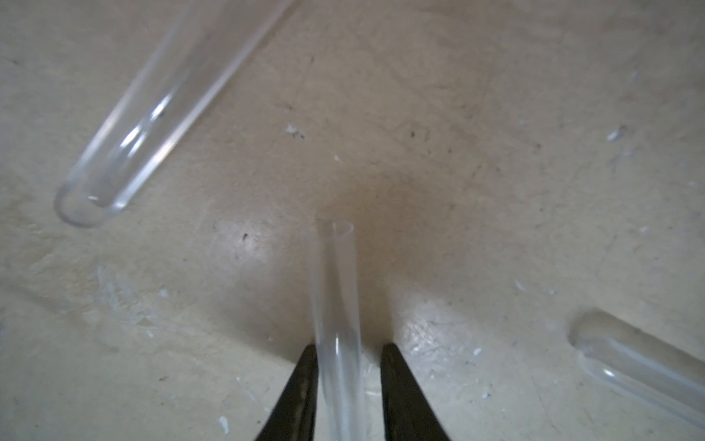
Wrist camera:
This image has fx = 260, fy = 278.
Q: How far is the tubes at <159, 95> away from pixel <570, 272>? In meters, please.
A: About 0.136 meters, straight-line.
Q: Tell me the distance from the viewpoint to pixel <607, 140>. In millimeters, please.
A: That's 75 millimeters.
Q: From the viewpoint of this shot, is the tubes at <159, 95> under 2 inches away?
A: No
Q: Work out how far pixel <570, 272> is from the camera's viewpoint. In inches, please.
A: Pixel <570, 272> sits about 3.5 inches away.
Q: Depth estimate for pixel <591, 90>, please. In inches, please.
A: It's roughly 2.8 inches from the lens.
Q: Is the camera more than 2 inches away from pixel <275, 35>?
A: Yes
